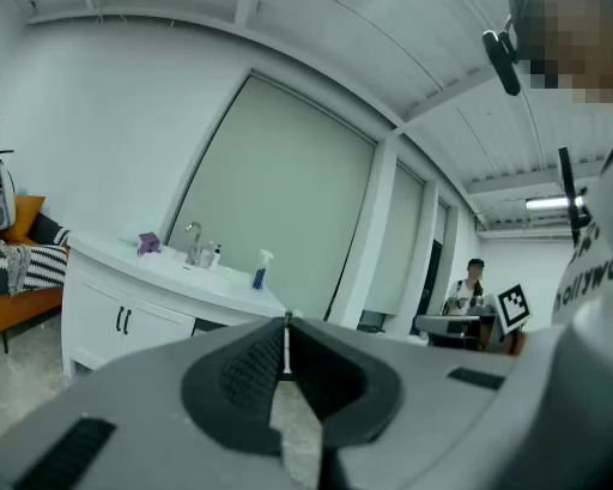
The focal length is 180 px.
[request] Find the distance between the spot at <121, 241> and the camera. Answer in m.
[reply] 0.725
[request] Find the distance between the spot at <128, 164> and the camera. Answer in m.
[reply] 0.797
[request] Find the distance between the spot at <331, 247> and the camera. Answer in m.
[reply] 1.708
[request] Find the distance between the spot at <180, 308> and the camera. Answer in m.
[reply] 0.628
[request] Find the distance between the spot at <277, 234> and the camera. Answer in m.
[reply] 1.468
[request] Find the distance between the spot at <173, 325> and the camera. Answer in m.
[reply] 0.617
